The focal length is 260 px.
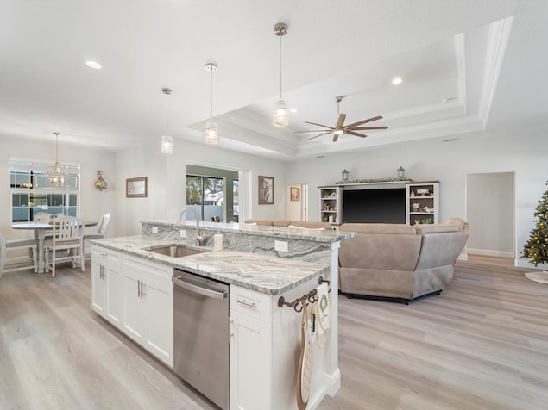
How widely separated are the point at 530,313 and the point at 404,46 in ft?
10.8

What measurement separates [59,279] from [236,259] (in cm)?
407

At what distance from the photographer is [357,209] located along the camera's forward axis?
6.91 meters

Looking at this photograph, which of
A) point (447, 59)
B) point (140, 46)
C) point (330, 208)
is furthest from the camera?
point (330, 208)

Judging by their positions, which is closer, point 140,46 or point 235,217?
point 140,46

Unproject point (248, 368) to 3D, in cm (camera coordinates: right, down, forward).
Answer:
(-14, 90, 143)

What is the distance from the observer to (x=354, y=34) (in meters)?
2.03

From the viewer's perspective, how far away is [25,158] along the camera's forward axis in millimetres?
5376

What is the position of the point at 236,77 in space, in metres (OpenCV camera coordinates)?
(-0.39, -1.36, 2.74)

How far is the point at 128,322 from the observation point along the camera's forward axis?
2334mm

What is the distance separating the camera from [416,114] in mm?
5216

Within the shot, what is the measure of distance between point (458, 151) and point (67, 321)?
24.1ft

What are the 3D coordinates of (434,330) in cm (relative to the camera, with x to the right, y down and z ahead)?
(162, 126, 261)

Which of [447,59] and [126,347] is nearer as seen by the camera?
[126,347]

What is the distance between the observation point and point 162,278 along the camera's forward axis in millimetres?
1964

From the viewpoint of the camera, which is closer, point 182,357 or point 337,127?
point 182,357

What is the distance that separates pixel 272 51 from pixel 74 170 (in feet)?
19.9

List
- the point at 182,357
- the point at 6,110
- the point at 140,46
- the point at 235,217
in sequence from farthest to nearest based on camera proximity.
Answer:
1. the point at 235,217
2. the point at 6,110
3. the point at 140,46
4. the point at 182,357

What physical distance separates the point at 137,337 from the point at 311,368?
5.19 ft

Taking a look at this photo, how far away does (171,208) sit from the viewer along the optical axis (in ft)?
17.1

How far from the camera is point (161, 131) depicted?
186 inches

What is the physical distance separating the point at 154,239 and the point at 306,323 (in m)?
2.26

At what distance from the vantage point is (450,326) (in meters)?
2.69
